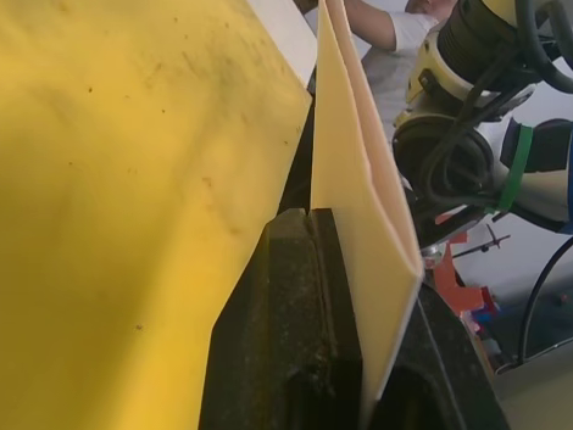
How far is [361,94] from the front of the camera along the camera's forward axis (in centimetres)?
6.9

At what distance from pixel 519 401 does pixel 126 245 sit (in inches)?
8.07

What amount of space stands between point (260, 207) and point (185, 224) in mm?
75

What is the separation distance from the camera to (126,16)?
24.0 cm

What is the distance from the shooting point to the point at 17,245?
5.53 inches

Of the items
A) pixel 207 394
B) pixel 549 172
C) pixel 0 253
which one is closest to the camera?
pixel 207 394

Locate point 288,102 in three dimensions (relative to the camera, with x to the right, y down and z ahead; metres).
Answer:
(0.002, -0.095, 0.399)

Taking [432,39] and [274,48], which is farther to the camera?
[274,48]

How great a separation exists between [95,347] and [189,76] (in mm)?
173

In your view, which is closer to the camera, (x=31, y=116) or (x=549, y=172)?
(x=31, y=116)

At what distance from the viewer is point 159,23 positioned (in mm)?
267

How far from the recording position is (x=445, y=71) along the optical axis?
10.96 inches

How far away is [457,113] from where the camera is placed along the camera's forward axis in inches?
11.37

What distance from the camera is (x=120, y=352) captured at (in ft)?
0.521

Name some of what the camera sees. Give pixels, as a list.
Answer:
- person [415,9]

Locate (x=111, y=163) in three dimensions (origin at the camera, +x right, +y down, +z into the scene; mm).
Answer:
(-70, -21, 189)

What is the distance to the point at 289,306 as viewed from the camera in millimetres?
63

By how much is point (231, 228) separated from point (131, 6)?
5.13 inches
